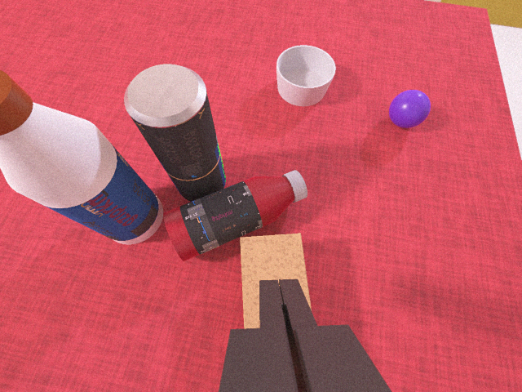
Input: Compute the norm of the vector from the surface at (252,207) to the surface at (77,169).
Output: approximately 12.9 cm
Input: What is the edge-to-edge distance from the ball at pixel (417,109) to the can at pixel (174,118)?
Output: approximately 20.6 cm
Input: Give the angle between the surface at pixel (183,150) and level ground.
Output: approximately 90 deg
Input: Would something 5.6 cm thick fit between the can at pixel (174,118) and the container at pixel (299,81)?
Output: yep
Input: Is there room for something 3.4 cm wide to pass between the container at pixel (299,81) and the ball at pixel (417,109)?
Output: yep
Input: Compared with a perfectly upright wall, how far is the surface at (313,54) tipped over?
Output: approximately 5 deg
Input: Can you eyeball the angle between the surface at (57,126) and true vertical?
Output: approximately 26 deg
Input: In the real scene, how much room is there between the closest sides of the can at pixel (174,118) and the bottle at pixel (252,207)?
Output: approximately 0.5 cm
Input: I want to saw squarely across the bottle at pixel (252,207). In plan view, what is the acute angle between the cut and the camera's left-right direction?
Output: approximately 63 deg
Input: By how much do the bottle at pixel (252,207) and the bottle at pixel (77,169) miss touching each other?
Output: approximately 1.3 cm
